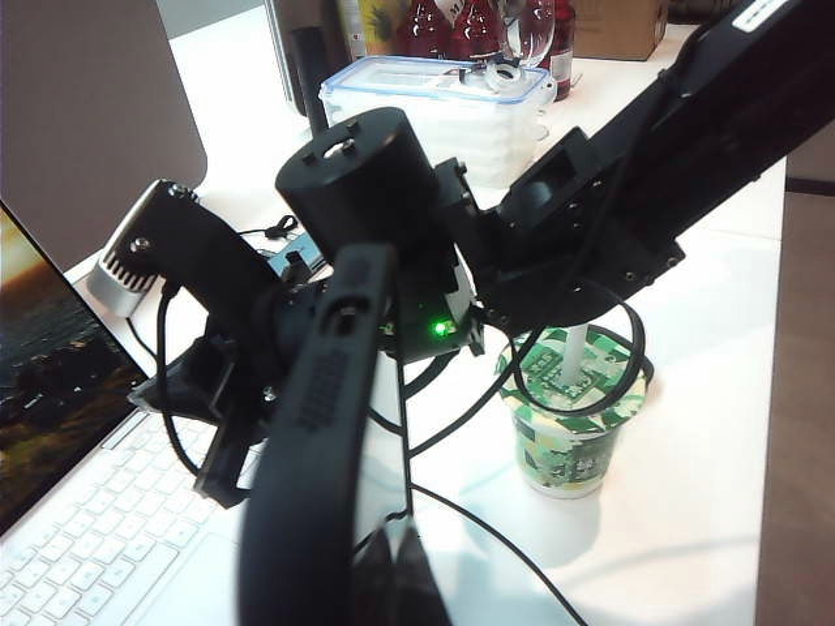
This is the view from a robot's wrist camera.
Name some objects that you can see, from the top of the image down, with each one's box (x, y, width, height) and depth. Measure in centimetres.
cardboard box: [571, 0, 98, 60], 111.0 cm
red glass bottle: [397, 0, 54, 59], 91.6 cm
red glass bottle: [448, 0, 52, 60], 87.4 cm
red glass bottle: [540, 0, 35, 100], 95.2 cm
silver laptop: [0, 0, 206, 271], 63.3 cm
clear wine glass: [497, 0, 57, 68], 91.6 cm
clear plastic container: [320, 56, 236, 132], 71.0 cm
silver laptop: [0, 203, 243, 423], 41.8 cm
green paper cup: [500, 327, 146, 171], 37.2 cm

